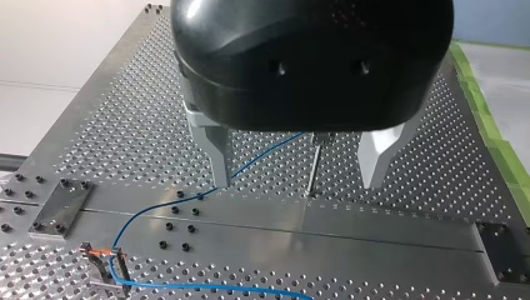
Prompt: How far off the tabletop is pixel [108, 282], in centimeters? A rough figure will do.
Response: 12 cm

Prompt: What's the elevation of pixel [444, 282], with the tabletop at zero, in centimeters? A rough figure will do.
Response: 0 cm

